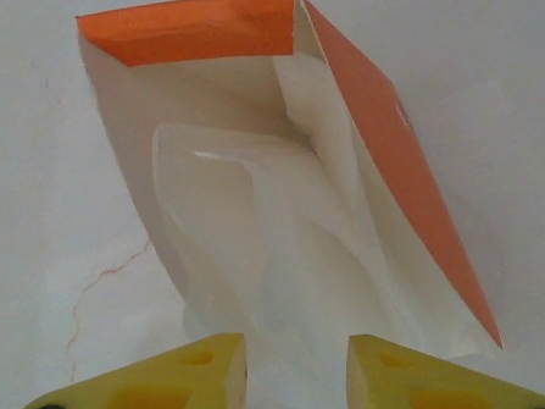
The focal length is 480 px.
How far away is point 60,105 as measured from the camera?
0.251 metres

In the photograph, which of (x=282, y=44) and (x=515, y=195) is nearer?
(x=282, y=44)

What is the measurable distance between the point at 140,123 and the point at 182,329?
14.8cm

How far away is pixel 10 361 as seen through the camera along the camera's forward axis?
0.835 feet

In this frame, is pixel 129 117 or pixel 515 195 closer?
pixel 129 117

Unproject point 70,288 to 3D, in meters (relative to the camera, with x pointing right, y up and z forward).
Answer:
(-0.102, -0.042, 0.248)

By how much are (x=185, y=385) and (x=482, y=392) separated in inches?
1.69

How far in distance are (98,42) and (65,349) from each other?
191 millimetres

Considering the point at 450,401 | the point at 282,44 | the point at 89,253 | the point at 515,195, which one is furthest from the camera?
the point at 89,253

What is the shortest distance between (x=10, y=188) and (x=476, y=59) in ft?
0.790

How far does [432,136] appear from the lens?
0.210 metres

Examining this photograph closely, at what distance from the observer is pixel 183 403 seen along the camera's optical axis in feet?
0.234

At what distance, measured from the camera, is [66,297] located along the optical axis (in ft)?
0.814

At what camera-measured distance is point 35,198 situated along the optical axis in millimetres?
253

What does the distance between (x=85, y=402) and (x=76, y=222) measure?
7.74 inches

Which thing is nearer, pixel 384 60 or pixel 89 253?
pixel 384 60

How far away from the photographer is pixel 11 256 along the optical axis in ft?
0.838

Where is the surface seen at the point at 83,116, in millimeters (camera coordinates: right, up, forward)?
(-97, 45, 248)

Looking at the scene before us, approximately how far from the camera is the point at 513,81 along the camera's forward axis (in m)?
0.203

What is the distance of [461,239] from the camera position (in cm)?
20.7

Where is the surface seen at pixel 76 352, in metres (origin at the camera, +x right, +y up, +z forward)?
(-0.098, -0.074, 0.246)

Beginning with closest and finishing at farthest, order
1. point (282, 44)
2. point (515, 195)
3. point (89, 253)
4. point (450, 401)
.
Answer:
1. point (450, 401)
2. point (282, 44)
3. point (515, 195)
4. point (89, 253)

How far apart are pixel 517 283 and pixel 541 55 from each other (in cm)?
9.9
